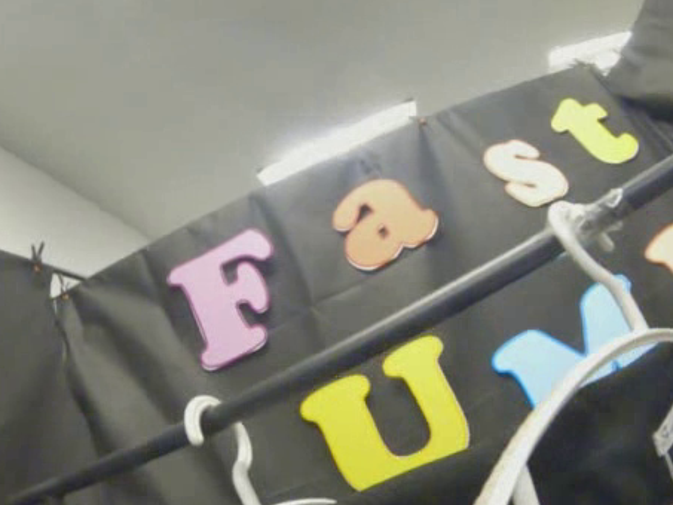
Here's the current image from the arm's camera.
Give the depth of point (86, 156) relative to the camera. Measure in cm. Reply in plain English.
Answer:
From the lens, point (86, 156) is about 226.8 centimetres away.
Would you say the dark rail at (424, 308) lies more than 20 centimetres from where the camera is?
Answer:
yes
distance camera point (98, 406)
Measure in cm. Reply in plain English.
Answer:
Judging by eye, point (98, 406) is 97.7 centimetres from the camera.
